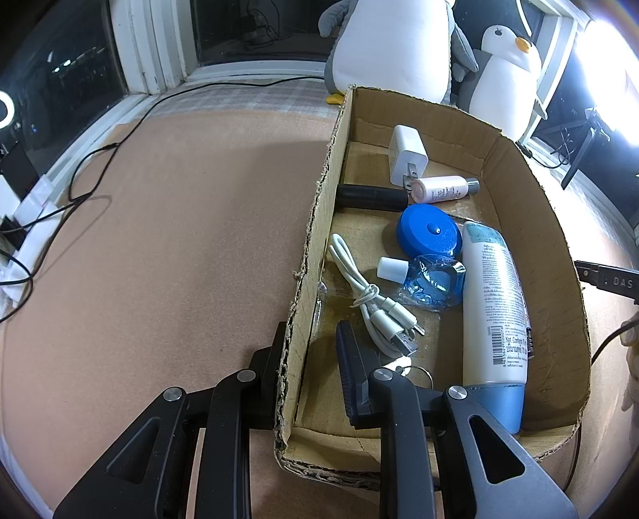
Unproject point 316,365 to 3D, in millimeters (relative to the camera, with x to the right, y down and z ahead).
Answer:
(1, 52, 121)

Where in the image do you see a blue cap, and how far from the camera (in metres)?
(496,407), 0.080 metres

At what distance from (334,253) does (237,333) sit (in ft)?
0.233

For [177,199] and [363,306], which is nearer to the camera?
[363,306]

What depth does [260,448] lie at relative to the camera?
10.1cm

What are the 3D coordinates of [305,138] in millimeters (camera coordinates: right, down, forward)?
(-11, -128, 225)

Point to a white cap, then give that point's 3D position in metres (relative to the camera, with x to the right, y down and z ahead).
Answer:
(393,269), at (0.045, 0.002, 0.139)

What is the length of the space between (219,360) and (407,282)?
4.63 inches

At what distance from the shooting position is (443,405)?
0.062 metres

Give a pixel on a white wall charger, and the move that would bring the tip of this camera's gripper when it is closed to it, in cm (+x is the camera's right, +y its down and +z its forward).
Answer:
(407, 156), offset (6.9, -11.6, 3.1)

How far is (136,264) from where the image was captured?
0.487 ft

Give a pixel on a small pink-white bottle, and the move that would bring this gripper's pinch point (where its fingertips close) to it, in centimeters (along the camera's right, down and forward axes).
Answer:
(443, 189), offset (9.9, -9.4, 3.5)

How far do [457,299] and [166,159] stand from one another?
28.8 cm

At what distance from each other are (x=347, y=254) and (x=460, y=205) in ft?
0.420

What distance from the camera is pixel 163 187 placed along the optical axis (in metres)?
0.187

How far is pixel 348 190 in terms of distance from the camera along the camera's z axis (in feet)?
0.538

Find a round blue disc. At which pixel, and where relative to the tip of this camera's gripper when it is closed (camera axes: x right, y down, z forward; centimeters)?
(429, 236), offset (7.6, -5.4, 2.0)

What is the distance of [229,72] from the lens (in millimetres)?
335

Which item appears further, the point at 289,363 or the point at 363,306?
the point at 363,306

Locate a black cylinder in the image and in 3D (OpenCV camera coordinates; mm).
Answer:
(372, 198), at (39, -47, 164)

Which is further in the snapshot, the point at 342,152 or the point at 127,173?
the point at 127,173

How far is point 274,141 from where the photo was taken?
0.221 metres

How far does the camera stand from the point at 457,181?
6.68 inches
